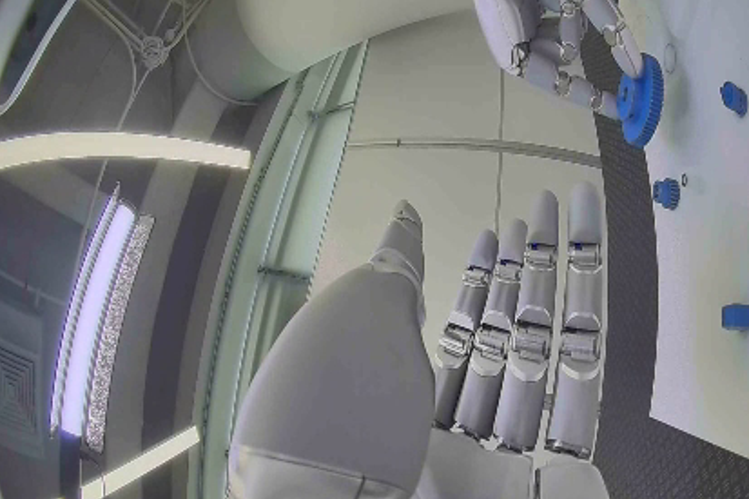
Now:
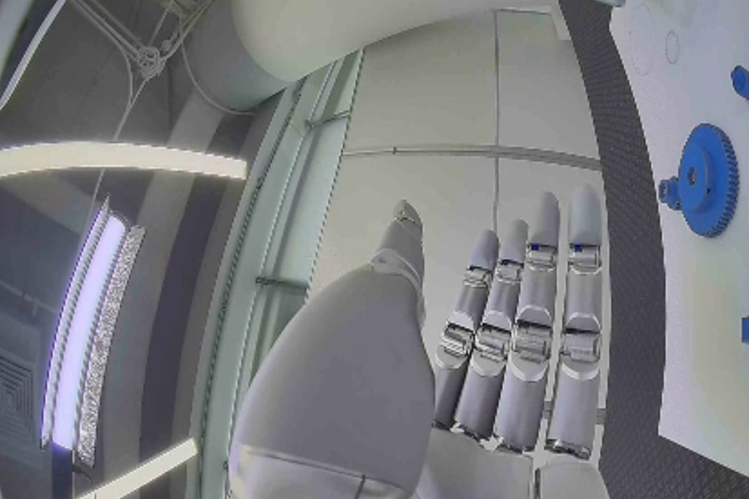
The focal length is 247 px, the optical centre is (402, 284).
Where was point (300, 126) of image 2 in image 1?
[303, 116]
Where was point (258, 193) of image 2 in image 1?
[261, 182]
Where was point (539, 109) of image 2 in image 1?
[542, 106]
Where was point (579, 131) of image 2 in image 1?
[579, 129]
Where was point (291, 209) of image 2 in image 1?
[293, 199]
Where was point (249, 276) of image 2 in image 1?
[251, 267]
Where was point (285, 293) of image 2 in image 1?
[287, 282]
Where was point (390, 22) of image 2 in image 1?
[395, 15]
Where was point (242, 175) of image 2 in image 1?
[245, 164]
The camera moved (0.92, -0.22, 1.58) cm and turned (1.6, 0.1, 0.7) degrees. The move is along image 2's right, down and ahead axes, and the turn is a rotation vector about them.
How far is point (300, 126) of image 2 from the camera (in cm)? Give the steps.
Match in image 1: (303, 116)
Lens distortion: too large to triangulate
Depth by eye ≈ 194.5 cm
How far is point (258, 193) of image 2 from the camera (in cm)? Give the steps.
Match in image 1: (261, 182)
Lens distortion: too large to triangulate
Depth by eye ≈ 165.7 cm
